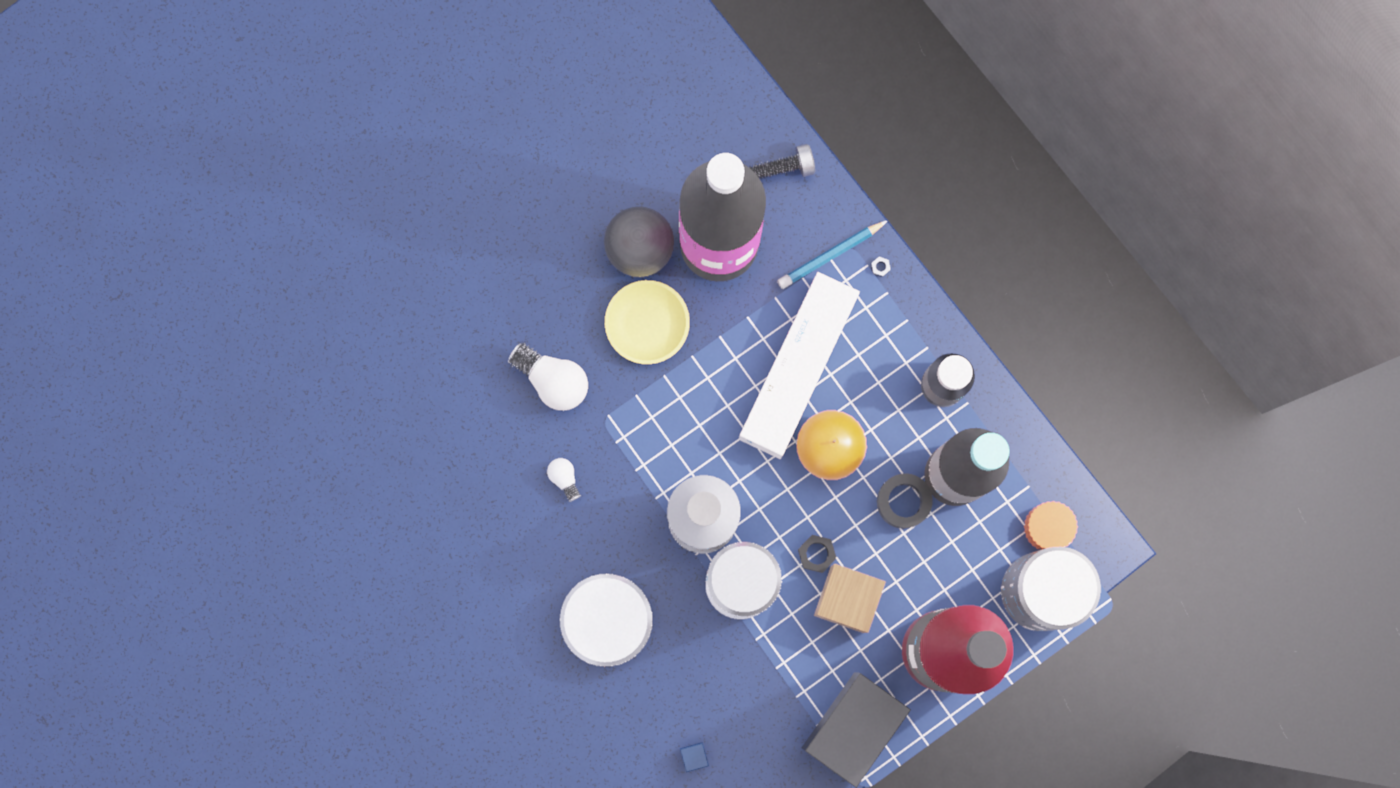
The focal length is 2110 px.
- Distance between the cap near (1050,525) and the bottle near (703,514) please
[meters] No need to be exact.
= 0.3
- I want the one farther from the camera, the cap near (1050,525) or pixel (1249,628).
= pixel (1249,628)
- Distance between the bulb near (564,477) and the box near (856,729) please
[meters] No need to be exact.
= 0.4
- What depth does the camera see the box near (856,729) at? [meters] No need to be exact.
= 1.9
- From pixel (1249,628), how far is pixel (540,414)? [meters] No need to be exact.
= 1.1
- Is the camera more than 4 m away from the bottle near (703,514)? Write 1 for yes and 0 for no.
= 0
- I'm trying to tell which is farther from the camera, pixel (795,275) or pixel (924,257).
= pixel (924,257)
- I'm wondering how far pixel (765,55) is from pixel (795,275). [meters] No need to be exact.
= 0.8
